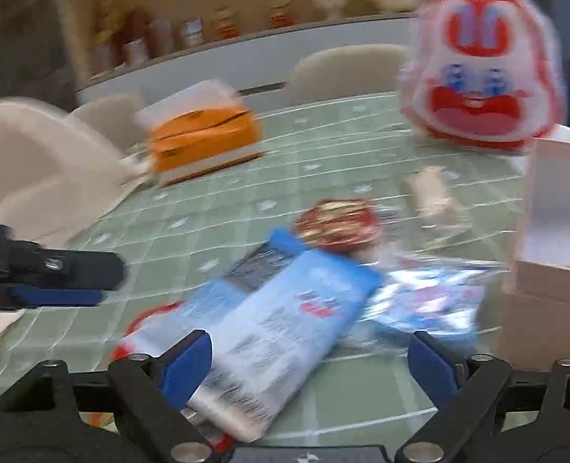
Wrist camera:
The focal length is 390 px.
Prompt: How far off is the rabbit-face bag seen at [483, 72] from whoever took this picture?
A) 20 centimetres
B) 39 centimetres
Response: B

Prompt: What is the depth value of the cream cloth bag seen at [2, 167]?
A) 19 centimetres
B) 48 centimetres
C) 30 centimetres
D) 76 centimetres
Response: B

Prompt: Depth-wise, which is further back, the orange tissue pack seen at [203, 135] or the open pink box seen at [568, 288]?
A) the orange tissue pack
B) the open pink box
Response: A

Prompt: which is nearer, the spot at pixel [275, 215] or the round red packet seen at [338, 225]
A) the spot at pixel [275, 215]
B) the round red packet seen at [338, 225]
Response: B

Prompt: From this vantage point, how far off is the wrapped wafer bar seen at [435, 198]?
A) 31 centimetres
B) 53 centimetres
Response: A

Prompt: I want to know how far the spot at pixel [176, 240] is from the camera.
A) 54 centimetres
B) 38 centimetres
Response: B

